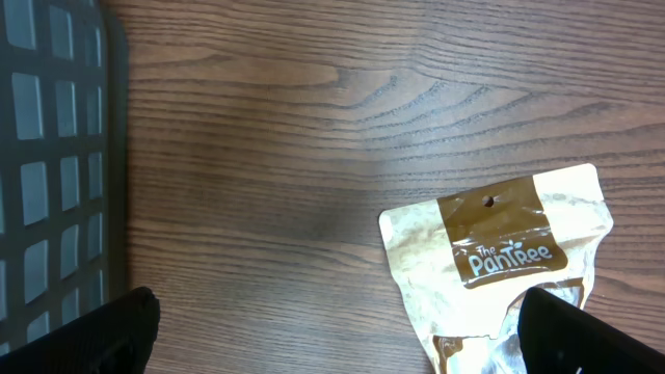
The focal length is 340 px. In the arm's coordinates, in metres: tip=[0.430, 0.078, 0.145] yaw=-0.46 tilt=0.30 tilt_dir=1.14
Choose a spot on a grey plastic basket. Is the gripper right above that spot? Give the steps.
Grey plastic basket: pixel (60, 141)
Spot straight below the gripper: (335, 201)
Offset right in the picture: about -0.129 m
Offset up in the picture: about 0.044 m
Picture right, in the arm's axes = (cos(yaw), sin(yaw)) = (cos(-0.46), sin(-0.46)) = (0.896, -0.444)
Picture up, in the arm's axes = (-sin(yaw), cos(yaw)) = (0.444, 0.896)
Move = offset right * picture right + offset up * picture up = -0.129 * (0.896, -0.444) + 0.044 * (0.444, 0.896) = (-0.096, 0.097) m
Target = tip + move = (0.430, 0.078) + (-0.096, 0.097) = (0.334, 0.175) m
Length of the move = sqrt((-0.096)^2 + 0.097^2) = 0.136 m
Lined up (within 0.02 m)? 0.136 >= 0.02, so no
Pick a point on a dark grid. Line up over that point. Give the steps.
Dark grid: pixel (35, 62)
Spot straight below the gripper: (335, 201)
Offset right in the picture: about -0.123 m
Offset up in the picture: about 0.077 m
Picture right, in the arm's axes = (cos(yaw), sin(yaw)) = (cos(-0.46), sin(-0.46)) = (0.896, -0.444)
Picture up, in the arm's axes = (-sin(yaw), cos(yaw)) = (0.444, 0.896)
Move = offset right * picture right + offset up * picture up = -0.123 * (0.896, -0.444) + 0.077 * (0.444, 0.896) = (-0.076, 0.124) m
Target = tip + move = (0.430, 0.078) + (-0.076, 0.124) = (0.354, 0.202) m
Length of the move = sqrt((-0.076)^2 + 0.124^2) = 0.145 m
Lined up already (within 0.02 m)? 0.145 >= 0.02, so no
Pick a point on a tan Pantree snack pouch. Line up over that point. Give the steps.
Tan Pantree snack pouch: pixel (488, 242)
Spot straight below the gripper: (335, 201)
Offset right in the picture: about 0.114 m
Offset up in the picture: about -0.030 m
Picture right, in the arm's axes = (cos(yaw), sin(yaw)) = (cos(-0.46), sin(-0.46)) = (0.896, -0.444)
Picture up, in the arm's axes = (-sin(yaw), cos(yaw)) = (0.444, 0.896)
Move = offset right * picture right + offset up * picture up = 0.114 * (0.896, -0.444) + (-0.030) * (0.444, 0.896) = (0.089, -0.077) m
Target = tip + move = (0.430, 0.078) + (0.089, -0.077) = (0.519, 0.001) m
Length of the move = sqrt(0.089^2 + (-0.077)^2) = 0.118 m
Lined up already (within 0.02 m)? 0.118 >= 0.02, so no
